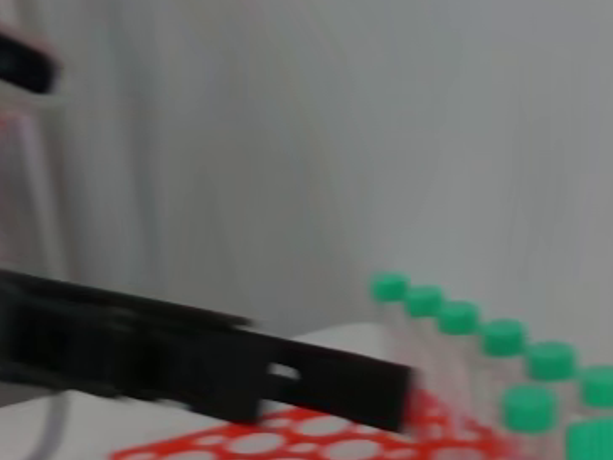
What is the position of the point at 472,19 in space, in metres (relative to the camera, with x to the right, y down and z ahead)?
(0.109, -0.138, 0.668)

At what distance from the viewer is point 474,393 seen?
0.48m

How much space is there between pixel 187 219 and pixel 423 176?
18.42 inches

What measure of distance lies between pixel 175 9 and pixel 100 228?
0.46 m

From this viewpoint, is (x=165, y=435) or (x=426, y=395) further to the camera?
(x=165, y=435)

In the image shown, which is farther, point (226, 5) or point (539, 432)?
point (226, 5)

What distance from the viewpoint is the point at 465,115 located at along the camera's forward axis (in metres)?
0.69

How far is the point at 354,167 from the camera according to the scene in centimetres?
83.4

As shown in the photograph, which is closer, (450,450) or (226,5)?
(450,450)

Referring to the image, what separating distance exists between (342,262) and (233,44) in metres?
0.25

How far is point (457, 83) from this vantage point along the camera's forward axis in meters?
0.69

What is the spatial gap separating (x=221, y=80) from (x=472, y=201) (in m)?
0.39

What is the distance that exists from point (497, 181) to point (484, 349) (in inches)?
9.91

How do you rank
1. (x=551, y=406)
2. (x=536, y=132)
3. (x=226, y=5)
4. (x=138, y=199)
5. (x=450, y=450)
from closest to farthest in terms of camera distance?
1. (x=551, y=406)
2. (x=450, y=450)
3. (x=536, y=132)
4. (x=226, y=5)
5. (x=138, y=199)

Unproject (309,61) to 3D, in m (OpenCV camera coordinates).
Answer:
(0.002, -0.141, 0.864)

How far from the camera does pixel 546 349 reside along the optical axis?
41.5 cm

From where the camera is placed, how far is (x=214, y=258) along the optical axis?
1123 mm

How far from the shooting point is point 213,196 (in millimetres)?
1090

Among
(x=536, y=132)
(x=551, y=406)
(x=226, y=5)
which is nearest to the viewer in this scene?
(x=551, y=406)

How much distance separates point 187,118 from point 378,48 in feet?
1.25

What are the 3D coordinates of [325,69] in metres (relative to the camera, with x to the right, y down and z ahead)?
(0.016, -0.131, 0.841)

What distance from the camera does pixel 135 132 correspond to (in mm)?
1248

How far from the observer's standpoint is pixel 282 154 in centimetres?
93.8
